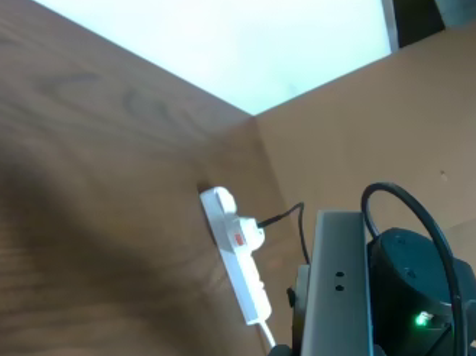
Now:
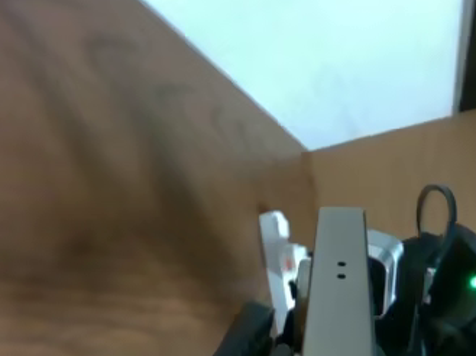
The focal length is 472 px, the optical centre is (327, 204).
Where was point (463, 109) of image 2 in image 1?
[403, 44]
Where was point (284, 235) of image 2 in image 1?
[230, 210]
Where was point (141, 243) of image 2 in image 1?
[52, 254]
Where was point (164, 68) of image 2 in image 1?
[50, 58]
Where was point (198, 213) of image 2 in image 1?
[123, 207]
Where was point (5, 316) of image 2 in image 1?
out of view
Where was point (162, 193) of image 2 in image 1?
[72, 195]
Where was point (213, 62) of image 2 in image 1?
[115, 41]
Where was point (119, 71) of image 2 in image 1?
out of view
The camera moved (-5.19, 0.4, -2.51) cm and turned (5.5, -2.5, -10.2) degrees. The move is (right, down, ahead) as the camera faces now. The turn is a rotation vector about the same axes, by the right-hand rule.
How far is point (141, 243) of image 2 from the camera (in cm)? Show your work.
Match in image 1: (52, 254)
Lens distortion: small
With the camera's turn undone = (52, 254) rotated by (-5.5, 2.5, 10.2) degrees = (68, 251)
Disparity in x = 68 - 141 = -73 px
Pixels from centre = 68 - 327 = -259 px
Depth = (focal length * move right - pixels from centre * move ahead) / disparity = (472 * (-5.19) - (-259) * (-2.51)) / (-73) = (-2449.68 - 650.09) / (-73) = -3099.77 / (-73) = 42.5 cm
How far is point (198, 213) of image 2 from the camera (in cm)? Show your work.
Match in image 1: (123, 207)
Lens distortion: small
With the camera's turn undone = (123, 207) rotated by (-5.5, 2.5, 10.2) degrees = (145, 218)
Disparity in x = 145 - 198 = -53 px
Pixels from centre = 145 - 327 = -182 px
Depth = (focal length * move right - pixels from centre * move ahead) / disparity = (472 * (-5.19) - (-182) * (-2.51)) / (-53) = (-2449.68 - 456.82) / (-53) = -2906.5 / (-53) = 54.8 cm
